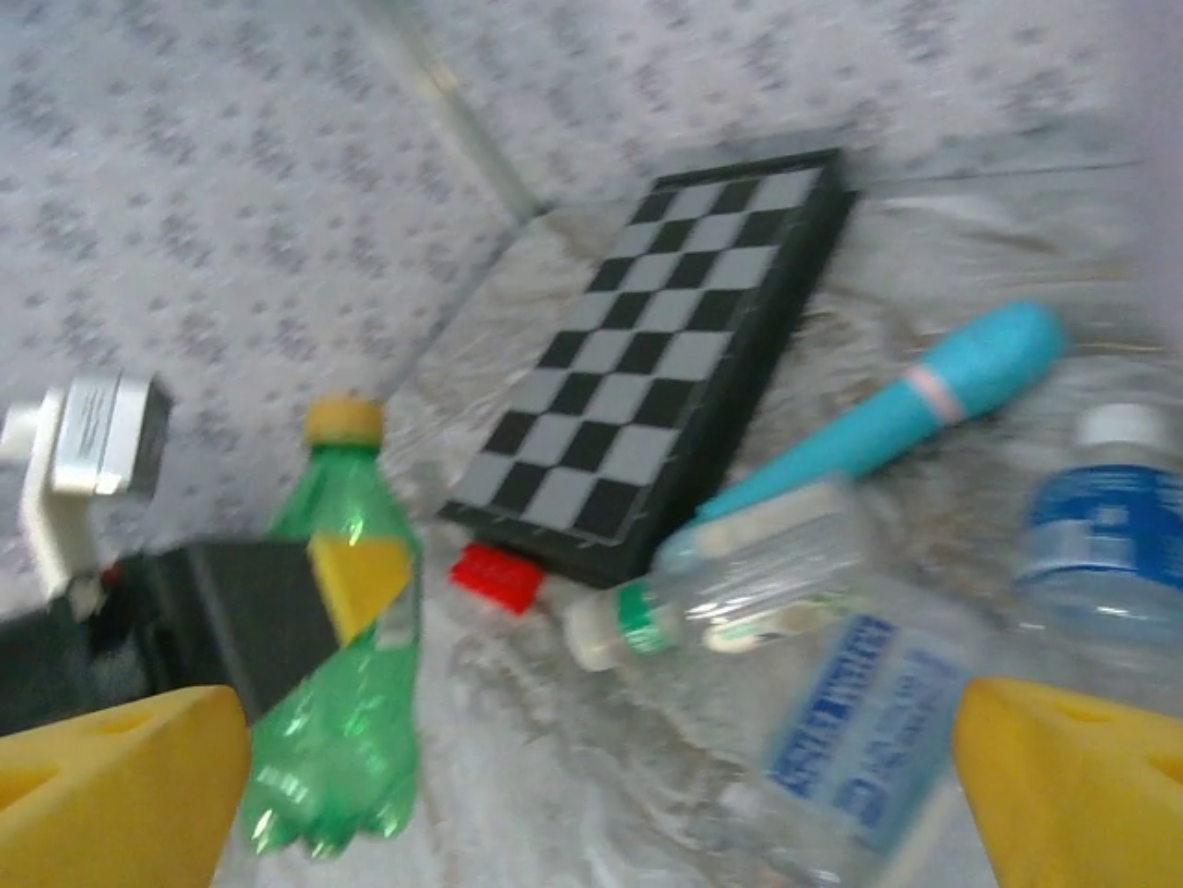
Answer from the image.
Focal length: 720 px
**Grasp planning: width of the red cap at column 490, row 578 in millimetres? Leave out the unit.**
34

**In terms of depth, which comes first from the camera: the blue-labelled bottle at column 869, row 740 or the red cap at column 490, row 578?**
blue-labelled bottle

